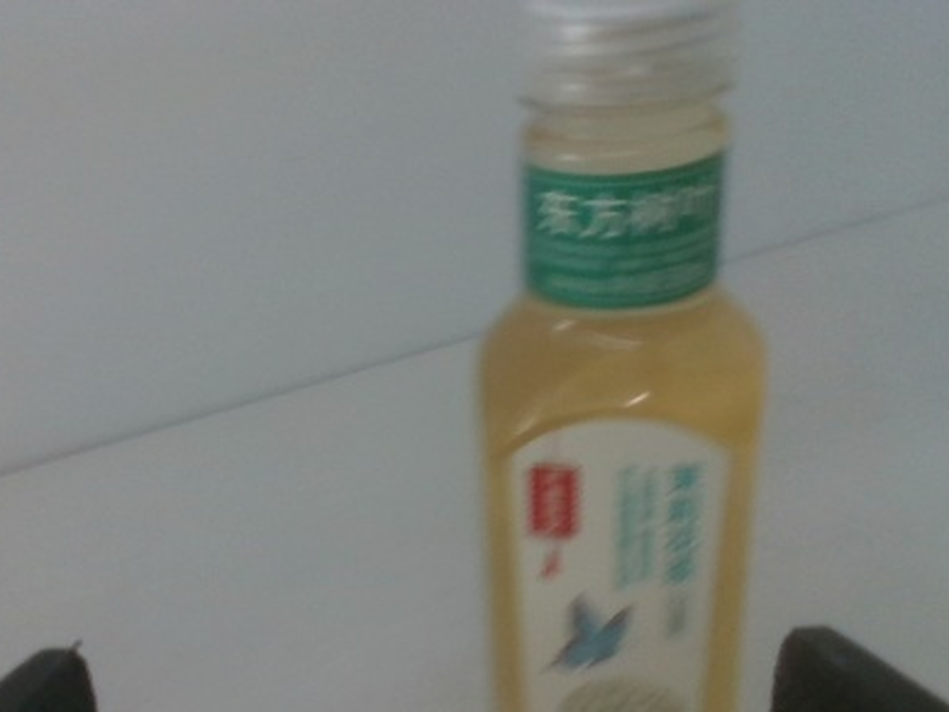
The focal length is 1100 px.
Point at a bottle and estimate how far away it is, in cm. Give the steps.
Pixel: (625, 349)
Opposite edges: (481, 429), (757, 429)
Span in the image = 757 - 481 = 276 px
Physical span: about 5.7 cm
Distance = focal length * physical span / span in the image = 1100 * 5.7 / 276 = 22.7 cm
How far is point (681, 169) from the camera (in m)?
0.20
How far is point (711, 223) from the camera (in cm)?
21.5
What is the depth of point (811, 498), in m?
0.44
